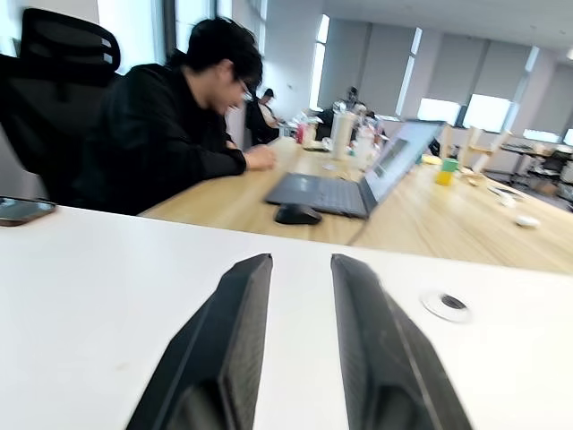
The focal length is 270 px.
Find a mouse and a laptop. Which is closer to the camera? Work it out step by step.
Mouse: pixel (289, 214), depth ≈ 52.9 cm
Laptop: pixel (335, 196), depth ≈ 70.0 cm
Compare the depths: 52.9 < 70.0
Answer: mouse
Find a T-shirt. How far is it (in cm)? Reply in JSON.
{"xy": [154, 143], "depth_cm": 64.8}
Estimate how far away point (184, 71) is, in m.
0.818
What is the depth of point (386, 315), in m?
0.063
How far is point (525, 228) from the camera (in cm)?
65.7
